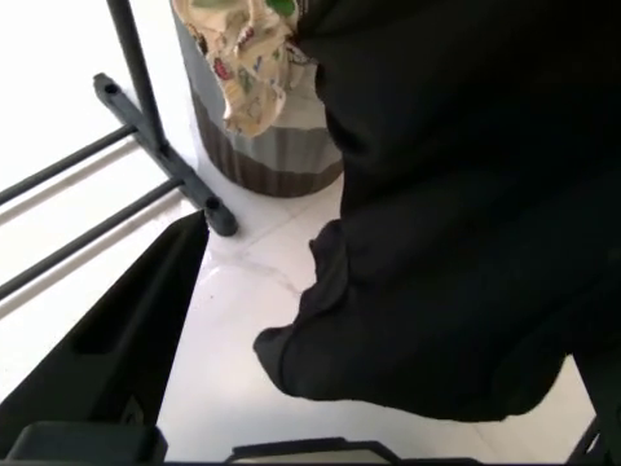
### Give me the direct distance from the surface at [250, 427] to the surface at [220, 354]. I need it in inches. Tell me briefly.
Looks like 4.9 inches.

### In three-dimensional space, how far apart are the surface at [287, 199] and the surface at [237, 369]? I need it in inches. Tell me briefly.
Around 13.1 inches.

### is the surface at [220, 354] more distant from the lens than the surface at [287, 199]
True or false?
false

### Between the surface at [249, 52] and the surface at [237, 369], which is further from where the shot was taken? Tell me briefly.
the surface at [237, 369]

